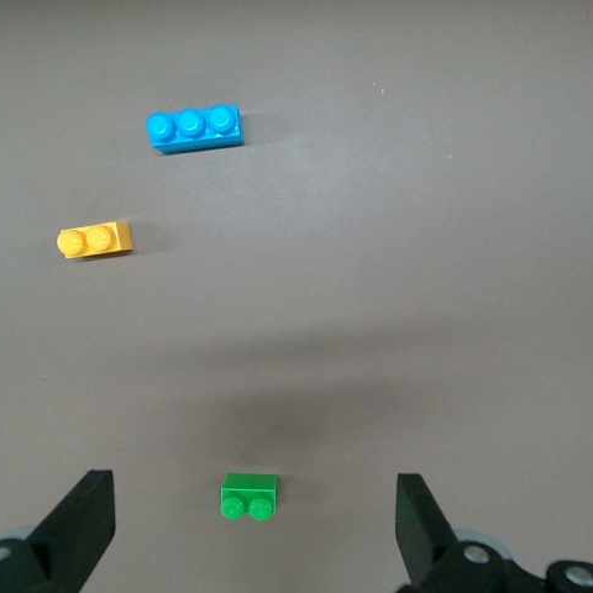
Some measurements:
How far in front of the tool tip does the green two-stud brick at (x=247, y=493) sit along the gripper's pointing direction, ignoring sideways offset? about 14 inches
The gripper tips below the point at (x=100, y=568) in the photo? no
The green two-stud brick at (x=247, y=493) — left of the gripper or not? yes
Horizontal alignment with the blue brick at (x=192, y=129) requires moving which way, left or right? left
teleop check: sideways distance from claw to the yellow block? 7 inches to the left
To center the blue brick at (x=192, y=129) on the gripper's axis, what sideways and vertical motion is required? 3 inches to the left, 8 inches up
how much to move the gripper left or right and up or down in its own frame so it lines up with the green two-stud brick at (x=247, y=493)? 1 inch to the left, 7 inches down
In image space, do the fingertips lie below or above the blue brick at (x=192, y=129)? below
